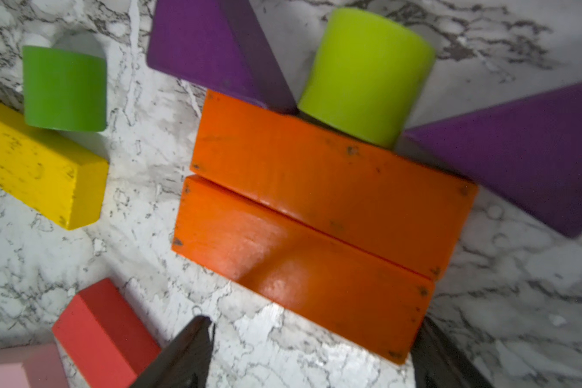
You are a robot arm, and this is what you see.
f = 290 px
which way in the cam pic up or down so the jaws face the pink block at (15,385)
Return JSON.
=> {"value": "down"}
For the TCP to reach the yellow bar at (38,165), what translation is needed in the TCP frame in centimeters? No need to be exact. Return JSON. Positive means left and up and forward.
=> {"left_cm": 12, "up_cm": 3, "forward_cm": 5}
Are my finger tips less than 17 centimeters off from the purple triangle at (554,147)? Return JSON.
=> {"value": true}
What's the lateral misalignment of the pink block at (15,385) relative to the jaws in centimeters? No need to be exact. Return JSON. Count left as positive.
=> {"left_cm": 15}
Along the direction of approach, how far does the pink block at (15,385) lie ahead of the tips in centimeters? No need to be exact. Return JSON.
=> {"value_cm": 2}
